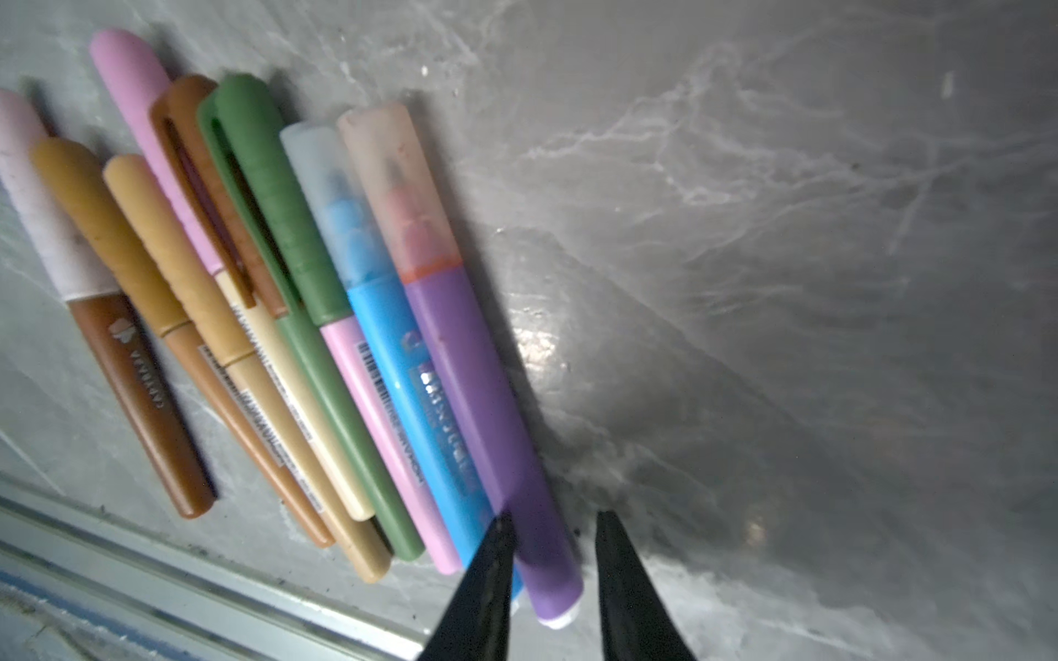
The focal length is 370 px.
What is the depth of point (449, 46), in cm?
8.4
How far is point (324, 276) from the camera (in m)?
0.095
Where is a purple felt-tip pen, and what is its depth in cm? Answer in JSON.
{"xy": [391, 166], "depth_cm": 8.6}
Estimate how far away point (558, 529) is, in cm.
10.1
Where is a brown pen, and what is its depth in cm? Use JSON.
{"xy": [193, 492], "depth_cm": 13.6}
